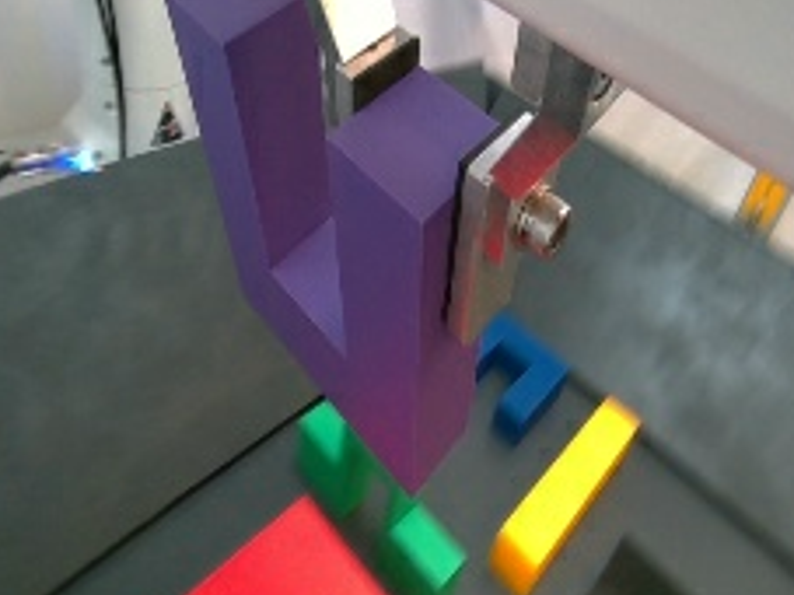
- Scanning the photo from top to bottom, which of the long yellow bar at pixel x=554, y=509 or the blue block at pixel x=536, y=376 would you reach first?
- The blue block.
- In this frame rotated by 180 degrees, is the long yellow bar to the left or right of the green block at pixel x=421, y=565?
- Left.
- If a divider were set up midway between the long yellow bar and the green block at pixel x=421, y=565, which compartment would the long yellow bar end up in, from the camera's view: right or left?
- Right.
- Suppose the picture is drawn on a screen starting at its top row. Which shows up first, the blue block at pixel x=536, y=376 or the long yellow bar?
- The blue block.
